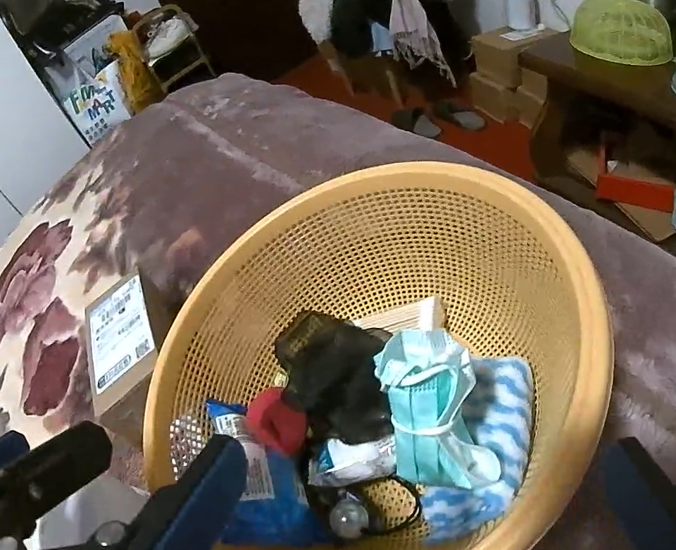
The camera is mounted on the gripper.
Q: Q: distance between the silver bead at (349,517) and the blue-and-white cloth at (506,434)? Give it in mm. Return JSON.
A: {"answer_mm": 102}
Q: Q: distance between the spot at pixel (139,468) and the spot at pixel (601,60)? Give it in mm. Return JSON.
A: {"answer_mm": 1016}
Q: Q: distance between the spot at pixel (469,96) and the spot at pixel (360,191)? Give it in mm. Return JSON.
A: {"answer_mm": 1350}
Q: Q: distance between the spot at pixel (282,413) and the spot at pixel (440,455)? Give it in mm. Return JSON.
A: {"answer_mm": 93}
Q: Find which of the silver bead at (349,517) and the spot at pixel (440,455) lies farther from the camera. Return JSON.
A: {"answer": "silver bead at (349,517)"}
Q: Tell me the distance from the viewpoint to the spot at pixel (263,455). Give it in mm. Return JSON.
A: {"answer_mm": 236}
